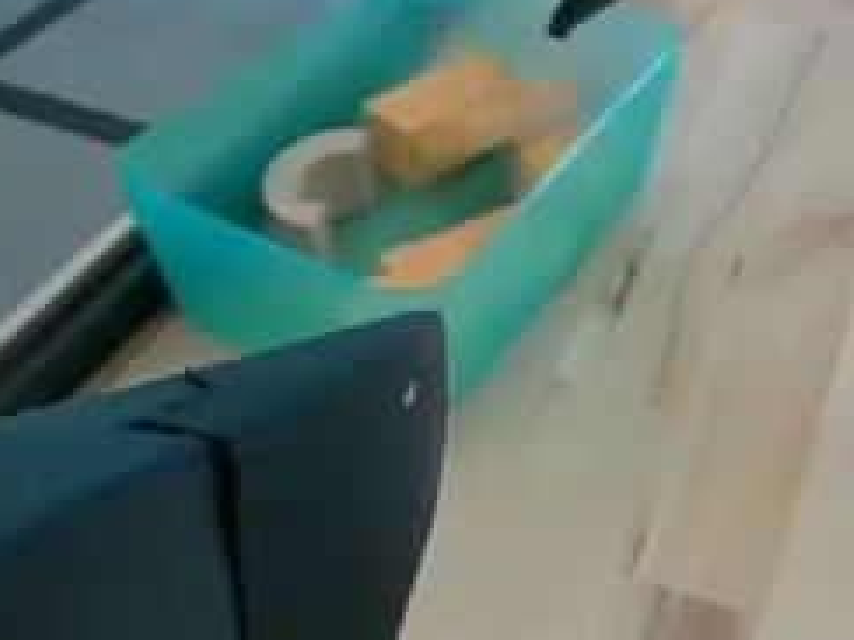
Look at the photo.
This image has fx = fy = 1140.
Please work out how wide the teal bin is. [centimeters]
That'd be about 20.4 centimetres.

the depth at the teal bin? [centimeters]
Its depth is about 34.4 centimetres.

